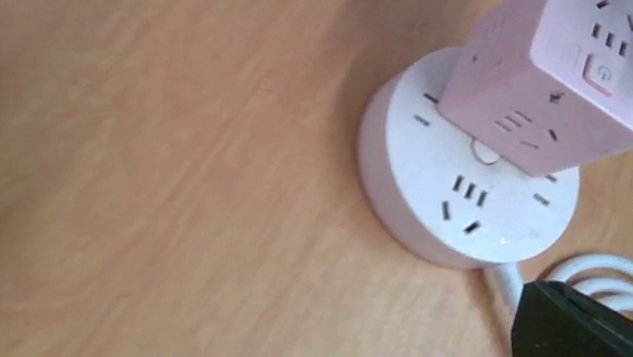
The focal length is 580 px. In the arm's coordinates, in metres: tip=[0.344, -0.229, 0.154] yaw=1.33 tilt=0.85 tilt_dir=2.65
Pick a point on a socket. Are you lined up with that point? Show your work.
Socket: pixel (453, 202)
Going straight down, the gripper lands at: (149, 317)
Gap right in the picture ≈ 0.123 m
Gap up in the picture ≈ 0.048 m
Picture right, in the arm's axes = (cos(yaw), sin(yaw)) = (cos(1.33), sin(1.33)) = (0.238, 0.971)
Picture up, in the arm's axes = (-sin(yaw), cos(yaw)) = (-0.971, 0.238)
Move = gap right × picture right + gap up × picture up = 0.123 × (0.238, 0.971) + 0.048 × (-0.971, 0.238) = (-0.017, 0.131) m
Goal = tip + move = (0.344, -0.229) + (-0.017, 0.131) = (0.327, -0.098) m
Distance to move = √((-0.017)² + 0.131²) = 0.132 m
Lined up (within 0.02 m)? 0.132 ≥ 0.02, so no
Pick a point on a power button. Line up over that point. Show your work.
Power button: pixel (598, 71)
Going straight down, the gripper lands at: (149, 317)
Gap right in the picture ≈ 0.148 m
Gap up in the picture ≈ 0.086 m
Picture right, in the arm's axes = (cos(yaw), sin(yaw)) = (cos(1.33), sin(1.33)) = (0.238, 0.971)
Picture up, in the arm's axes = (-sin(yaw), cos(yaw)) = (-0.971, 0.238)
Move = gap right × picture right + gap up × picture up = 0.148 × (0.238, 0.971) + 0.086 × (-0.971, 0.238) = (-0.048, 0.164) m
Goal = tip + move = (0.344, -0.229) + (-0.048, 0.164) = (0.296, -0.065) m
Distance to move = √((-0.048)² + 0.164²) = 0.171 m
Lined up before the move (within 0.02 m)? 0.171 ≥ 0.02, so no
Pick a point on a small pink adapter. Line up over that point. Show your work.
Small pink adapter: pixel (559, 80)
Going straight down, the gripper lands at: (149, 317)
Gap right in the picture ≈ 0.131 m
Gap up in the picture ≈ 0.080 m
Picture right, in the arm's axes = (cos(yaw), sin(yaw)) = (cos(1.33), sin(1.33)) = (0.238, 0.971)
Picture up, in the arm's axes = (-sin(yaw), cos(yaw)) = (-0.971, 0.238)
Move = gap right × picture right + gap up × picture up = 0.131 × (0.238, 0.971) + 0.080 × (-0.971, 0.238) = (-0.047, 0.146) m
Goal = tip + move = (0.344, -0.229) + (-0.047, 0.146) = (0.297, -0.083) m
Distance to move = √((-0.047)² + 0.146²) = 0.153 m
Lined up before the move (within 0.02 m)? 0.153 ≥ 0.02, so no
